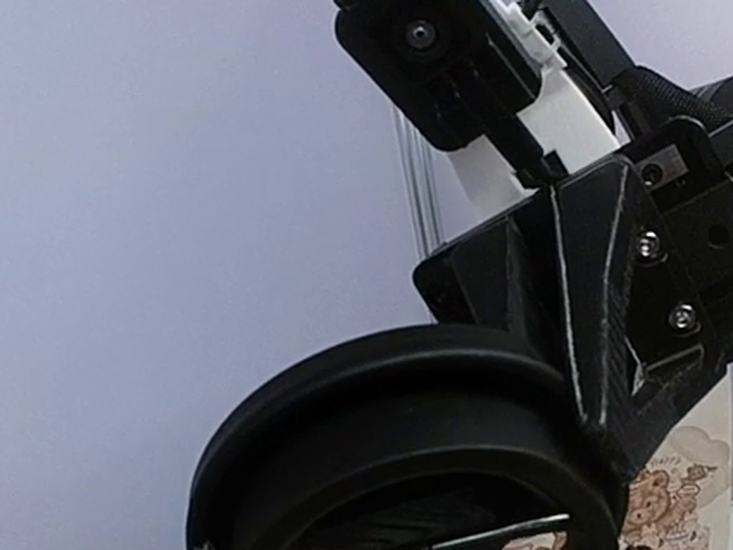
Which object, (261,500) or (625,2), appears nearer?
(261,500)

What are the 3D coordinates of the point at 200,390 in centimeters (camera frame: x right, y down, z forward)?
(-19.8, 13.6, 66.8)

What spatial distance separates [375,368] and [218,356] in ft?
2.06

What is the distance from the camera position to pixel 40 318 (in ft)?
1.80

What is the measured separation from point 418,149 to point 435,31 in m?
0.77

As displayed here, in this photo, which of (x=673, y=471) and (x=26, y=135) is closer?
(x=673, y=471)

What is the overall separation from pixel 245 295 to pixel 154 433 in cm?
20.3

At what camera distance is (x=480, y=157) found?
0.528 ft

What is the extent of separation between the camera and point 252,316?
0.72m

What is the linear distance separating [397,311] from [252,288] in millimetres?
249

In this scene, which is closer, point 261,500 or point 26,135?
point 261,500

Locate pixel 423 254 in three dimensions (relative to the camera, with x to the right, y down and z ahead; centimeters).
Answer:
(9.0, -3.3, 92.3)

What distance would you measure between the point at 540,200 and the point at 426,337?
72 millimetres

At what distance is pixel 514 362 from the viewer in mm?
90

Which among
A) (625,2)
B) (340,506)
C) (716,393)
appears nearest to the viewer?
(340,506)

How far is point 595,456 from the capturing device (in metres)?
0.09

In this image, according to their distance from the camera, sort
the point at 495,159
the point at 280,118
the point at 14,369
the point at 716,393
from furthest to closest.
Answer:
the point at 280,118, the point at 14,369, the point at 716,393, the point at 495,159

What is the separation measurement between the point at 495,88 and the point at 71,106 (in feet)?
1.89

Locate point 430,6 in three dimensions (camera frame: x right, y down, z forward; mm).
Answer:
(15, -66, 132)

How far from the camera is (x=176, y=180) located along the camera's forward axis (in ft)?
2.15

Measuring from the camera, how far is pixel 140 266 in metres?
0.62

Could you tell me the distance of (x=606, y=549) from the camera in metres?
0.09

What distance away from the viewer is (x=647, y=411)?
10.0 cm
